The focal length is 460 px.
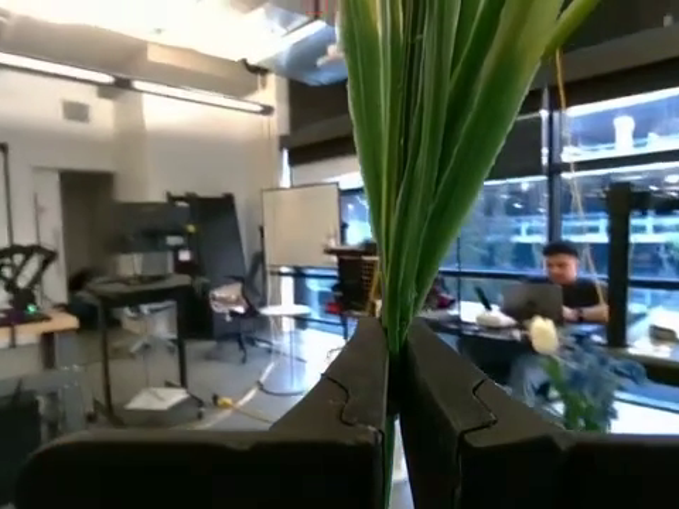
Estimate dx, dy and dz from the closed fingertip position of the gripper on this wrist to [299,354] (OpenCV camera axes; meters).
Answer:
(-0.406, 0.961, 4.403)

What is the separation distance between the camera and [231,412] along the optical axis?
10.999 feet

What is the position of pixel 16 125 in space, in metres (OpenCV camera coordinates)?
(-2.156, -0.863, 3.096)

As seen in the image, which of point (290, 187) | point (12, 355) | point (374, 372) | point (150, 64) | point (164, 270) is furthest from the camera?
point (290, 187)

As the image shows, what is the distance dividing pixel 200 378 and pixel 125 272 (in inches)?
65.08

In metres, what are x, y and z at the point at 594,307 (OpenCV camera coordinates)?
(1.315, 0.273, 2.307)

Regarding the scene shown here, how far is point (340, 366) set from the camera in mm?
77

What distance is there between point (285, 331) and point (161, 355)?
125.8 cm

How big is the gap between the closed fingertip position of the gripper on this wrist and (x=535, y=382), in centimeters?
251.3

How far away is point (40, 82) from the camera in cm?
318.5

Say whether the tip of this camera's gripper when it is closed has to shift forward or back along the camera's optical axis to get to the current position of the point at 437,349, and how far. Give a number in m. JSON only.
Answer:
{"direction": "back", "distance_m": 0.025}

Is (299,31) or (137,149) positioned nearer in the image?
(299,31)

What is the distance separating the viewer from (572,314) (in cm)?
224.9

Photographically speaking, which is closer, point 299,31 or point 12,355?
point 12,355

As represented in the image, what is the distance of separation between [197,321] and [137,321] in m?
1.430

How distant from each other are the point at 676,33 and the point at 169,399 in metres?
3.865

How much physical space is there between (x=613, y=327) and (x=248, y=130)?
12.291 feet

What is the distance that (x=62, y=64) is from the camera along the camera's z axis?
317.0 centimetres

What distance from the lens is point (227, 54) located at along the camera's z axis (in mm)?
3789

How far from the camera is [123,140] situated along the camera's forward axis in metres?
3.557

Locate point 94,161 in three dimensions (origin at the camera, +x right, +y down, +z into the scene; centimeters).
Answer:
(-180.5, -68.1, 340.9)

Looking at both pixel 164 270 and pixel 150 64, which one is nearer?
pixel 164 270

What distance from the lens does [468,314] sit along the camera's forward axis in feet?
8.089

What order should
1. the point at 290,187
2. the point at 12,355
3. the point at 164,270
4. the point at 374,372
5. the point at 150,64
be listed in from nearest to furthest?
the point at 374,372 < the point at 12,355 < the point at 164,270 < the point at 150,64 < the point at 290,187

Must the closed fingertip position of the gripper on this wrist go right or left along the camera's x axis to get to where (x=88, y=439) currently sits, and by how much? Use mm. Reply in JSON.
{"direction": "left", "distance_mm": 32}

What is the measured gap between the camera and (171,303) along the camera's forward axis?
331.5cm

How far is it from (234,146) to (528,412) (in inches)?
171.14
